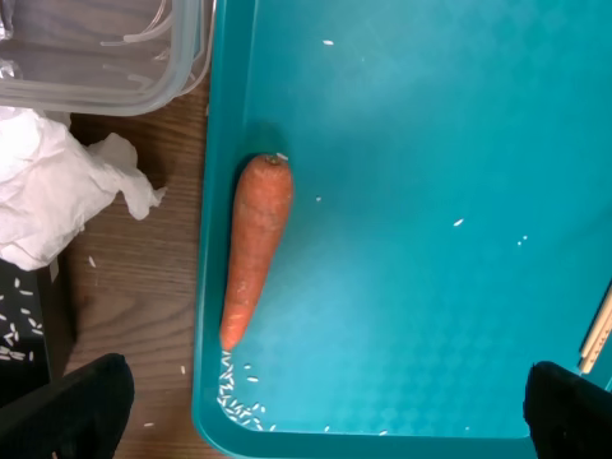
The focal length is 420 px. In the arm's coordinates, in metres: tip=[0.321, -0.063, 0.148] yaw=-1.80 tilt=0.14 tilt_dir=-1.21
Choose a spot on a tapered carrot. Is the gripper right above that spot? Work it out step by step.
Tapered carrot: pixel (265, 190)
Spot straight below the gripper: (297, 190)
Offset right in the image ≈ -0.017 m
Offset up in the image ≈ 0.008 m
Image right, in the arm's axes = (cos(yaw), sin(yaw)) = (cos(-1.80), sin(-1.80)) = (-0.227, -0.974)
Image up, in the arm's axes = (-sin(yaw), cos(yaw)) = (0.974, -0.227)
Move = offset right · image right + offset up · image up = -0.017 · (-0.227, -0.974) + 0.008 · (0.974, -0.227) = (0.012, 0.015) m
New position = tip + move = (0.321, -0.063) + (0.012, 0.015) = (0.333, -0.048) m
Distance to move = √(0.012² + 0.015²) = 0.019 m
Lined up (within 0.02 m)? 0.019 < 0.02, so yes
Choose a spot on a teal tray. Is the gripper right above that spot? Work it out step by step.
Teal tray: pixel (474, 120)
Spot straight below the gripper: (297, 190)
Offset right in the image ≈ 0.099 m
Offset up in the image ≈ 0.039 m
Image right, in the arm's axes = (cos(yaw), sin(yaw)) = (cos(-1.80), sin(-1.80)) = (-0.227, -0.974)
Image up, in the arm's axes = (-sin(yaw), cos(yaw)) = (0.974, -0.227)
Move = offset right · image right + offset up · image up = 0.099 · (-0.227, -0.974) + 0.039 · (0.974, -0.227) = (0.016, -0.105) m
New position = tip + move = (0.321, -0.063) + (0.016, -0.105) = (0.337, -0.168) m
Distance to move = √(0.016² + (-0.105)²) = 0.106 m
Lined up (within 0.02 m)? 0.106 ≥ 0.02, so no
